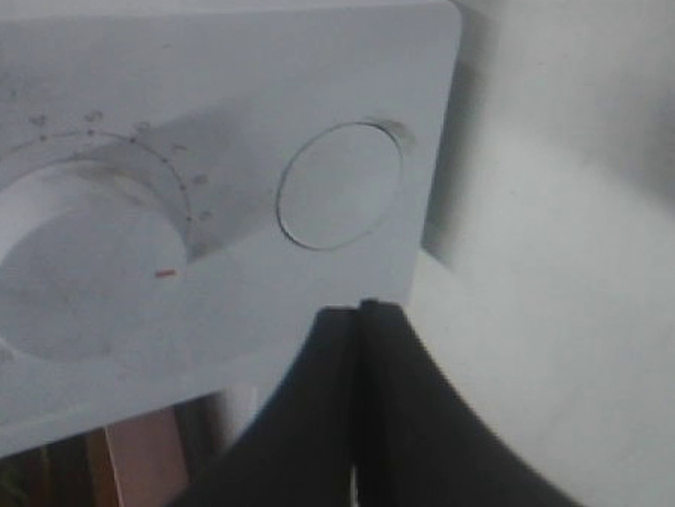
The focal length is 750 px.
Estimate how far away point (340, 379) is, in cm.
9.2
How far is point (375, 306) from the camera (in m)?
0.115
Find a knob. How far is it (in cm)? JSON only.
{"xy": [78, 264], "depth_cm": 13.6}
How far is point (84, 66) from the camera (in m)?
0.137
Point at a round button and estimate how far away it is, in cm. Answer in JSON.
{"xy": [340, 182], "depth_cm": 17.9}
